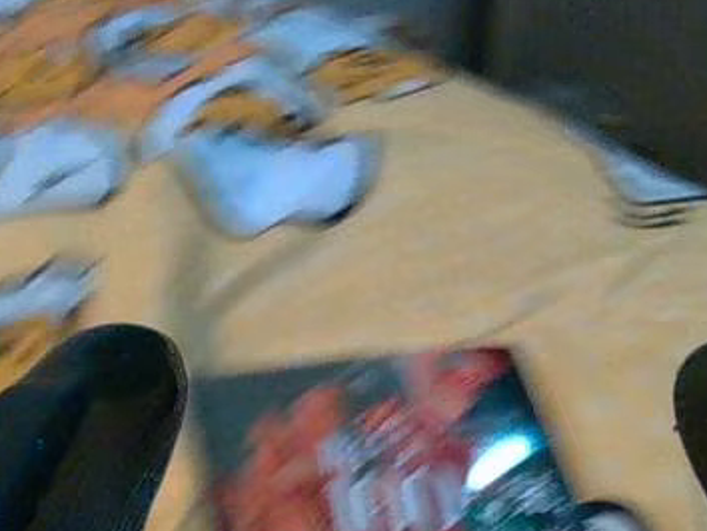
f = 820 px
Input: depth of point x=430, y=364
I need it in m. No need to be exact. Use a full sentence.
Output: Point x=430, y=364 has a depth from the camera of 0.32m.
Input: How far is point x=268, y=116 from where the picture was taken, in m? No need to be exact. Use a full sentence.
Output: Point x=268, y=116 has a depth from the camera of 0.52m.
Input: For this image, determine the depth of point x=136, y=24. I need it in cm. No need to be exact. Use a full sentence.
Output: Point x=136, y=24 has a depth from the camera of 74cm.
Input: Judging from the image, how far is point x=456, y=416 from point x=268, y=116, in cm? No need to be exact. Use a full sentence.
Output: The distance from point x=456, y=416 to point x=268, y=116 is 28cm.
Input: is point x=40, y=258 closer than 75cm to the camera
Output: yep
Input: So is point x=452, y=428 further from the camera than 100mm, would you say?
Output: yep
